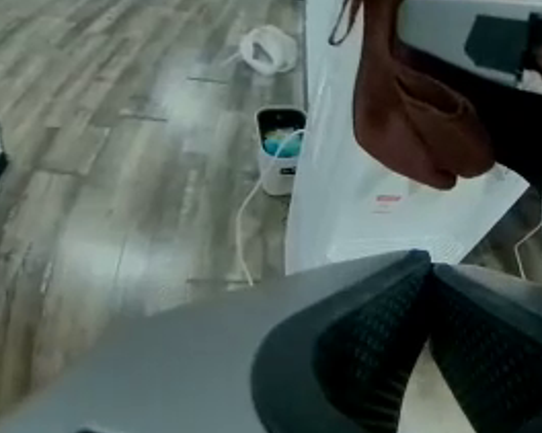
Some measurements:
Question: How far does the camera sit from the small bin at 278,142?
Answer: Approx. 94.7 centimetres.

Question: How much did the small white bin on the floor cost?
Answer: I can't tell that from the photo.

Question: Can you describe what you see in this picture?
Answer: I see my dark gripper jaws in front of a white panel with something brown hanging over it, and beyond that a wood-look floor with a small white bin, a white cord and a round white object.

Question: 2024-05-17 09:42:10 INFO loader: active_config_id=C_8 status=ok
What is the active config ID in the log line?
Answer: C_8

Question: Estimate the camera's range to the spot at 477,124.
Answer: Approx. 10.5 centimetres.

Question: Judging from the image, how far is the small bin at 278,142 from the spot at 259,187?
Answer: Approx. 18.7 centimetres.

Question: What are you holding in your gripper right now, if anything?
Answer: Nothing that I can see.

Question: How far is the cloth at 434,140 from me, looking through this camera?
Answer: Approx. 12.6 centimetres.

